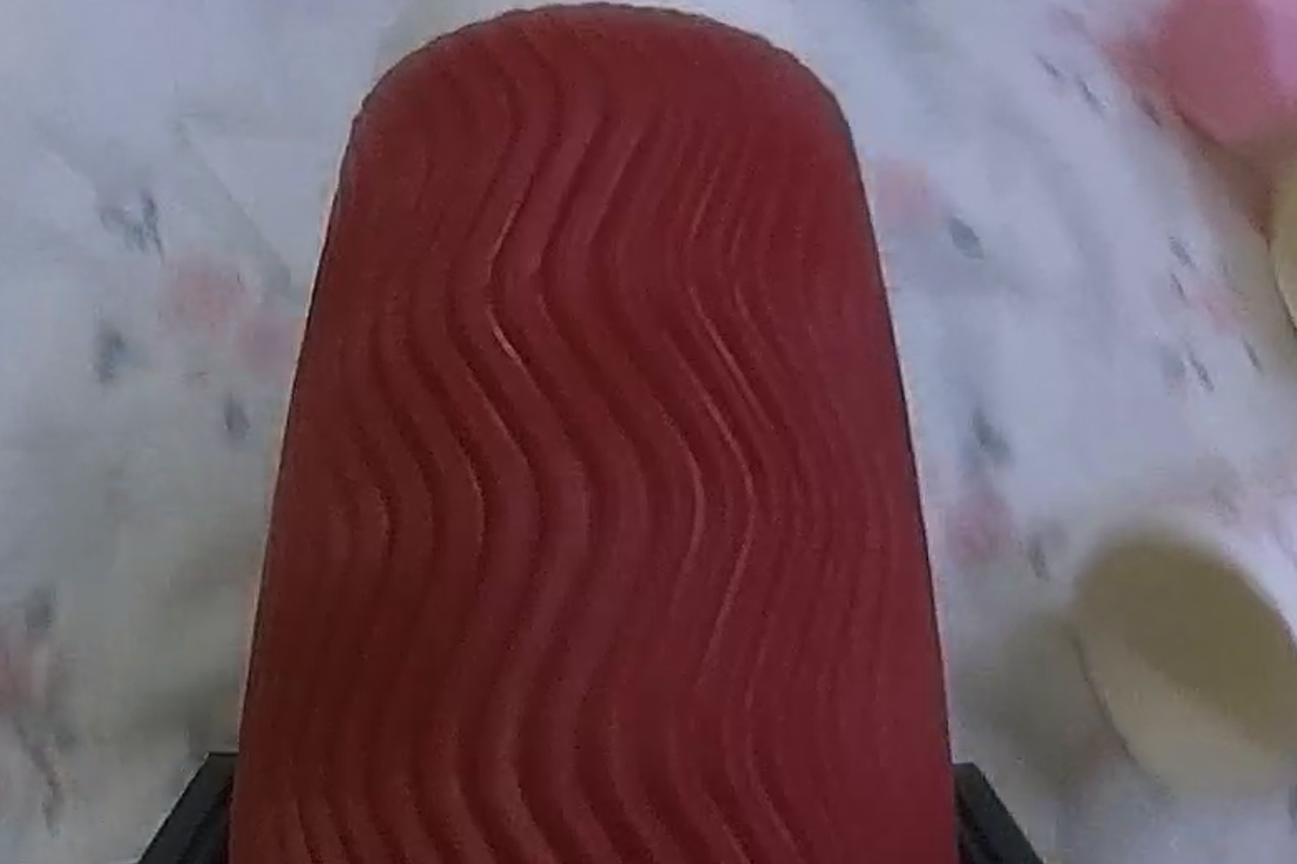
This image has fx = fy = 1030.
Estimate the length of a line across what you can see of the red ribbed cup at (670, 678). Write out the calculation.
True span ≈ 6.2 cm
Edge pixels: (249, 645), (943, 701)
Apparent span = sqrt((943 - 249)^2 + (701 - 645)^2) = 696 px
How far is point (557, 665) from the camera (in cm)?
7.3
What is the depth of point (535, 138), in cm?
8.6
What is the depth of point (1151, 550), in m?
0.18
